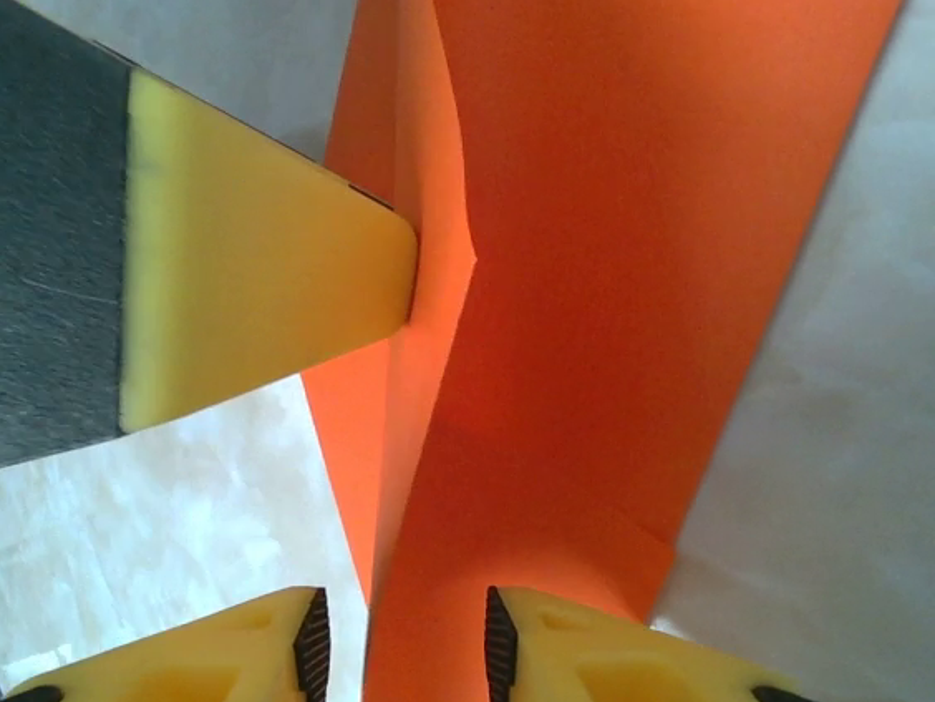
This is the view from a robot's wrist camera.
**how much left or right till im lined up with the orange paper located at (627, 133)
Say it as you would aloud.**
Three centimetres right

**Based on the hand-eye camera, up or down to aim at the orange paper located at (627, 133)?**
Up

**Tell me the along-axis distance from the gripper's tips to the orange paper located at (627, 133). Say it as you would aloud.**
Three centimetres

